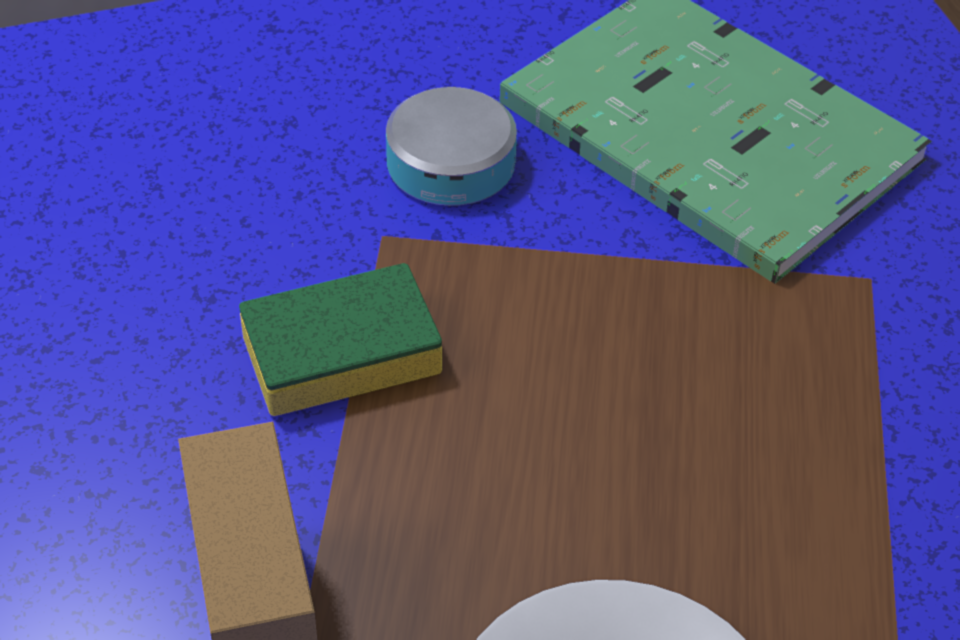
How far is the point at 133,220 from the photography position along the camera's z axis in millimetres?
1073

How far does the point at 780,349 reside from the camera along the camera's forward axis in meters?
1.009

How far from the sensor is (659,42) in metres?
1.176

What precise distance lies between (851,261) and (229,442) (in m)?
0.436

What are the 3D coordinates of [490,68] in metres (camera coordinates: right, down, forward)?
(0.007, -0.177, 1.181)

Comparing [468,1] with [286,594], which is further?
[468,1]

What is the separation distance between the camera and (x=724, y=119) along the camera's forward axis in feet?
3.681

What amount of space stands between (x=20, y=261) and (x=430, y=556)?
0.339 metres

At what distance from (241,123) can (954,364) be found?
0.492 m

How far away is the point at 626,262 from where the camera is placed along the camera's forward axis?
105.5 centimetres

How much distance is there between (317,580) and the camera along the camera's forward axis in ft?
2.929

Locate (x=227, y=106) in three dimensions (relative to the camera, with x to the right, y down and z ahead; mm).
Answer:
(-173, -146, 1148)

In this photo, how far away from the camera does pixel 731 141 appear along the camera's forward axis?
1.107 m

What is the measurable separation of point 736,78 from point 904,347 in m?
0.243

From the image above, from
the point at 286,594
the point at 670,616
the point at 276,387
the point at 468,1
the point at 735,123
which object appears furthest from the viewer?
the point at 468,1

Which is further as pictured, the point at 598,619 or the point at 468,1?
the point at 468,1

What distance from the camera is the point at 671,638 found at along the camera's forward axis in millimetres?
861
